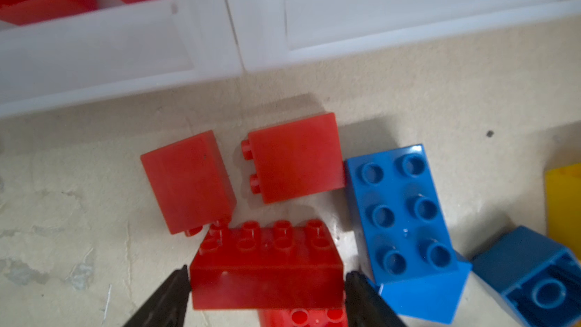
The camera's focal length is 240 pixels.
Prompt: Between the red studded plastic brick located at (277, 266) and the blue brick located at (403, 241), which has the smaller pixel column number, counting from the image's left edge: the red studded plastic brick located at (277, 266) or the blue brick located at (403, 241)?
Response: the red studded plastic brick

Prompt: Should someone push the blue brick located at (403, 241) leftward, as the camera sees it, to bring it within the gripper's reach?
Response: yes

